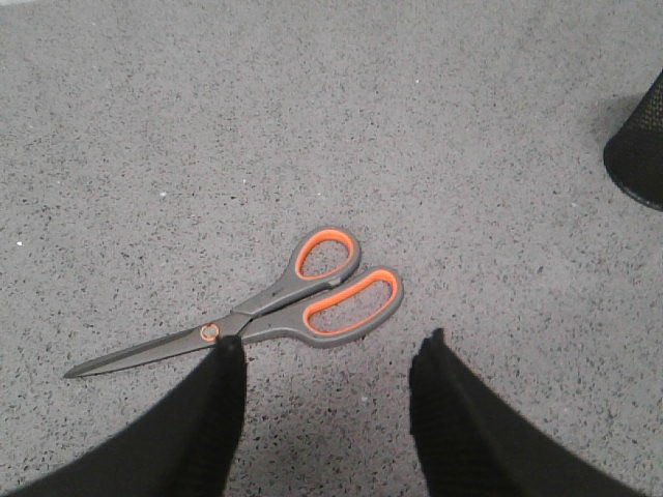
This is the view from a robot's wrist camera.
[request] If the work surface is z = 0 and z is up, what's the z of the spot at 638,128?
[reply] 4.2 cm
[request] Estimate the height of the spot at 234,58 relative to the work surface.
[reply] 0.0 cm
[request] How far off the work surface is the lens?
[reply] 30.0 cm
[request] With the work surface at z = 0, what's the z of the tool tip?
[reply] 18.4 cm
